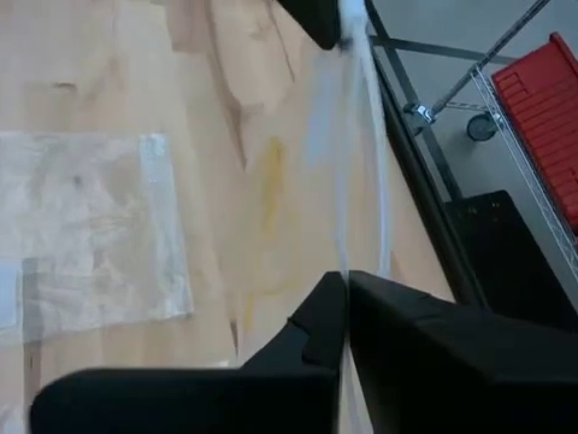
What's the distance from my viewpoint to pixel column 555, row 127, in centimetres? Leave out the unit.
107.8

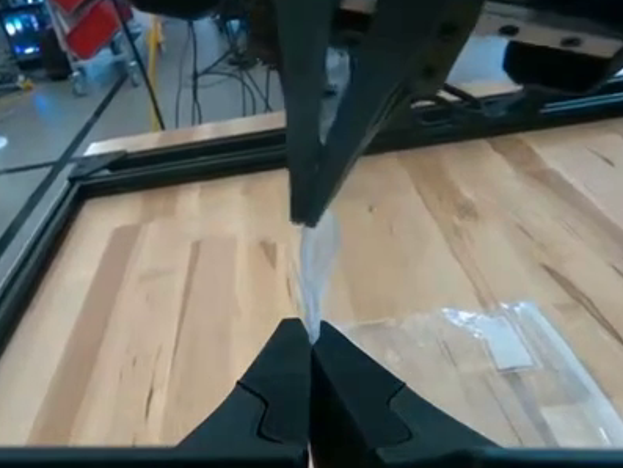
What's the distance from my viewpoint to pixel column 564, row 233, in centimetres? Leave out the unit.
43.4

